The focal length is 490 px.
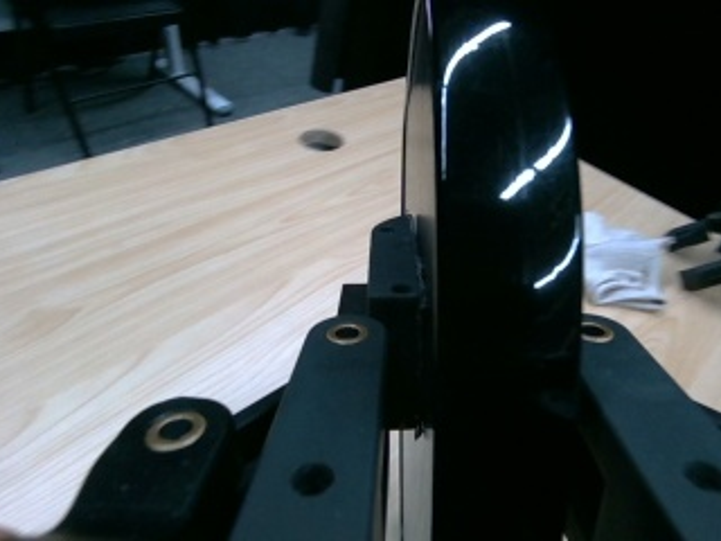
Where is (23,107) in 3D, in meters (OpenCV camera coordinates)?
(-1.147, -0.560, 1.765)

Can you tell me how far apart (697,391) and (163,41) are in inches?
84.41

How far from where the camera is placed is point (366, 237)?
0.440m

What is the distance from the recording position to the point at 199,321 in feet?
1.162

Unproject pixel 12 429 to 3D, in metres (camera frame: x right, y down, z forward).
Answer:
(-0.192, 0.088, 0.287)

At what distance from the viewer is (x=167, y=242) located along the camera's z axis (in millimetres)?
409

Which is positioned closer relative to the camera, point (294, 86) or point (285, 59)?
point (294, 86)

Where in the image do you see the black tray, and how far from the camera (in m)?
[503, 226], 0.059 m

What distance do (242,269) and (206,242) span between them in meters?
0.044

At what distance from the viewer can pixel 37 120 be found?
1712 millimetres

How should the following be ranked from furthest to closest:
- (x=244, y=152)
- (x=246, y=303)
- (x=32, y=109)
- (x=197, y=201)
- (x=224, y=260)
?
(x=32, y=109) > (x=244, y=152) > (x=197, y=201) > (x=224, y=260) > (x=246, y=303)

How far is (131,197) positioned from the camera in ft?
1.469

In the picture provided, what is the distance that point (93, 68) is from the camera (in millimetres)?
1932

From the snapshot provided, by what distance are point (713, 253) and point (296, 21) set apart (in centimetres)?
242.1

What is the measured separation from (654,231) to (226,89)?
5.889 ft

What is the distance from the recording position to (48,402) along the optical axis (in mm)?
300

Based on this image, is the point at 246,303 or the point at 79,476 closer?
the point at 79,476

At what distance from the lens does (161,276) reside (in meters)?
0.382
